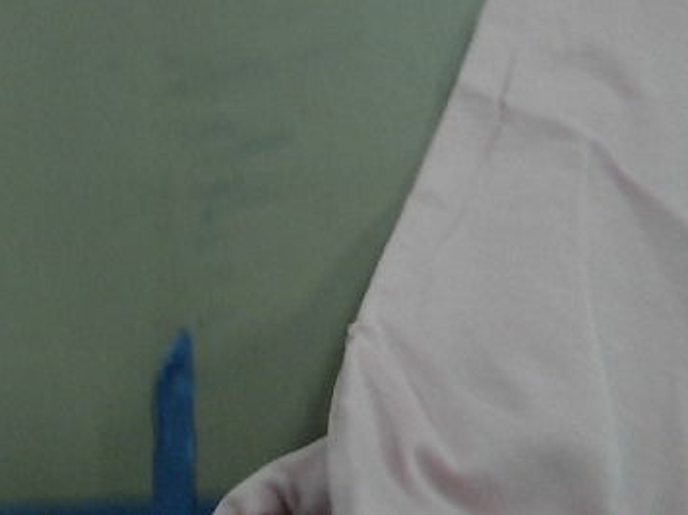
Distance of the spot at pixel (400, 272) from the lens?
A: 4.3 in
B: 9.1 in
B
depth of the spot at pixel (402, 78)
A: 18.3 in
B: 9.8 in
B
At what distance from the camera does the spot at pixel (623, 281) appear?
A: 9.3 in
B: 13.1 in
A
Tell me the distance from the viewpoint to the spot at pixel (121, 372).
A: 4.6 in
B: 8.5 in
B
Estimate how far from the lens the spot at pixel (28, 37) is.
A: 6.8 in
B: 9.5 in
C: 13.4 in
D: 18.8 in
B
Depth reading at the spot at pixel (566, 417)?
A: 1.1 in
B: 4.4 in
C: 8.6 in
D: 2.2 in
C
